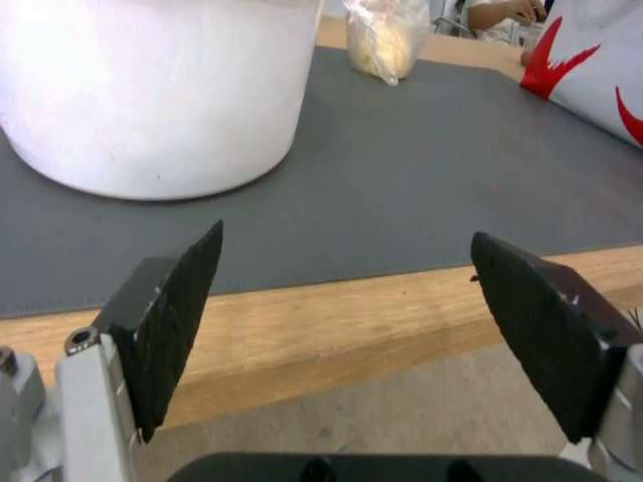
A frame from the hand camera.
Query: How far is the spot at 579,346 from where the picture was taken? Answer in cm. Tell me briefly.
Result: The spot at 579,346 has a depth from the camera of 8.0 cm.
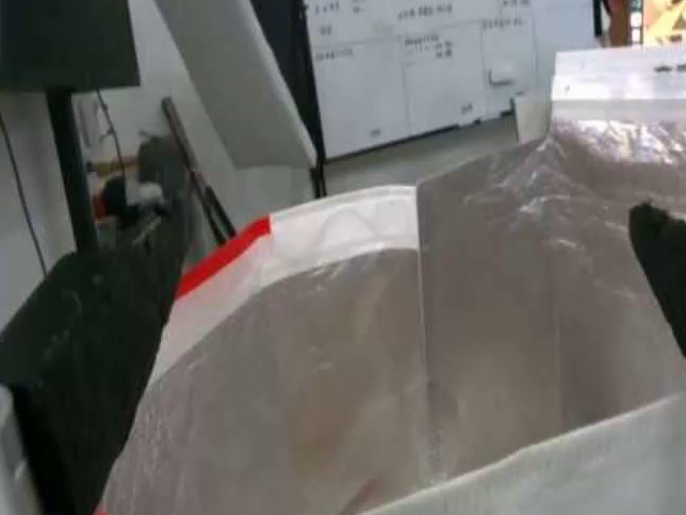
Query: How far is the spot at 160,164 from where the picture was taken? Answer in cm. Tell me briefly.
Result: The spot at 160,164 has a depth from the camera of 243.7 cm.
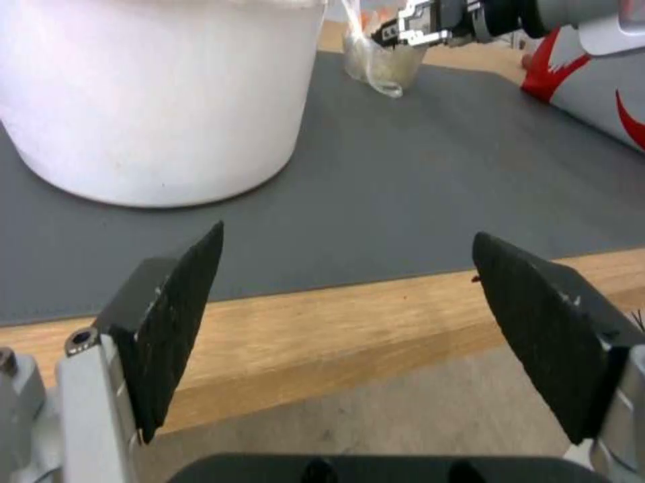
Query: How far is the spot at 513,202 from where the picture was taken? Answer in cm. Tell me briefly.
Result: The spot at 513,202 has a depth from the camera of 27.3 cm.
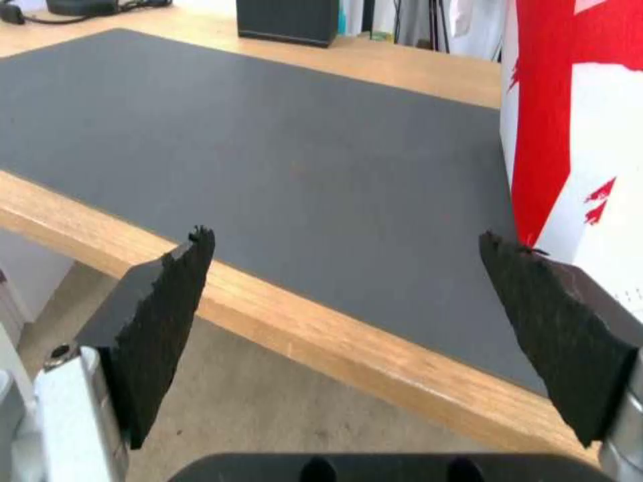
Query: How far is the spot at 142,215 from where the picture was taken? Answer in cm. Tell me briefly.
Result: The spot at 142,215 has a depth from the camera of 29.6 cm.
